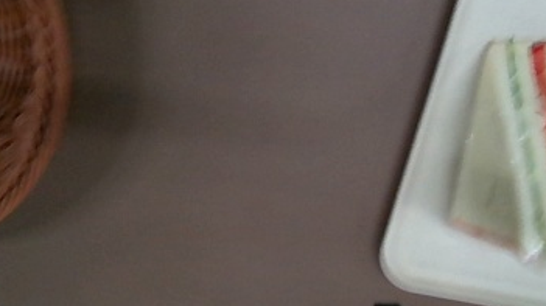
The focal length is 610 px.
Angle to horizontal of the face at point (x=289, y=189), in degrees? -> 0°
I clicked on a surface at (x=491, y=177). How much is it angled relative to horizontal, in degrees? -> 5°
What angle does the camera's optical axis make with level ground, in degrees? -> 68°
